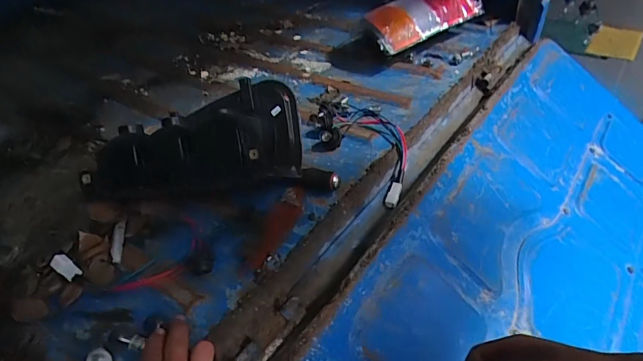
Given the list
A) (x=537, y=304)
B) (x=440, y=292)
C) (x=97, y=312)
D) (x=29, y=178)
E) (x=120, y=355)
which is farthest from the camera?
(x=29, y=178)

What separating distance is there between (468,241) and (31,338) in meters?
0.552

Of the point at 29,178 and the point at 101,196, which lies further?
the point at 29,178

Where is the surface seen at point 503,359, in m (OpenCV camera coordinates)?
(0.162, 0.160, 0.379)

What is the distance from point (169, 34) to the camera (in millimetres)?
1200

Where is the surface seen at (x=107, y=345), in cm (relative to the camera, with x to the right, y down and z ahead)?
(-22.7, 17.5, 45.2)

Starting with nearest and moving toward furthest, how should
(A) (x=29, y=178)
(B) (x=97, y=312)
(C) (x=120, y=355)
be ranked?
(C) (x=120, y=355), (B) (x=97, y=312), (A) (x=29, y=178)

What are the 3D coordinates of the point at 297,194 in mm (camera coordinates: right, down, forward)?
(-34, 20, 606)

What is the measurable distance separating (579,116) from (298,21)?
0.755 meters

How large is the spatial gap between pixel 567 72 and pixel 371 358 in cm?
77.4

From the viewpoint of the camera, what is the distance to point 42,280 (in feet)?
1.738

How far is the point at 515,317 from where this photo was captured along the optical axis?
578mm

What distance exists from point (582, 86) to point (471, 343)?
66.9 centimetres

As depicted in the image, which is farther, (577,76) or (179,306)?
(577,76)

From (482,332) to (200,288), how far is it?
14.15 inches

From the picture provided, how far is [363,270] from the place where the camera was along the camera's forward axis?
522 millimetres

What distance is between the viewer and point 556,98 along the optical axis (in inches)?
34.07

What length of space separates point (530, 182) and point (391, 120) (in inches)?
10.08

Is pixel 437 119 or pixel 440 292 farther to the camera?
pixel 437 119

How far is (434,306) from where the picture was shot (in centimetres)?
53.7

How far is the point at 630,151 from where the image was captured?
879 millimetres

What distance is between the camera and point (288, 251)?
1.782 ft

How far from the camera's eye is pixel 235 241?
0.562m
